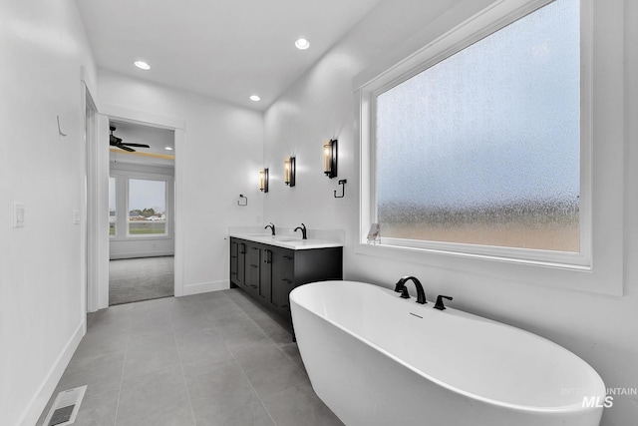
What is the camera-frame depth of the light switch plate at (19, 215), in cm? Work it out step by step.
Opposite edges: (19, 203), (19, 227)
Physical span across the view ≈ 11.9 cm
Span in pixels = 227 − 203 = 24 px
Focal length ≈ 260 px
Distance from the camera = focal length × physical span / span in pixels = 260 × 11.9 / 24 = 128.9 cm
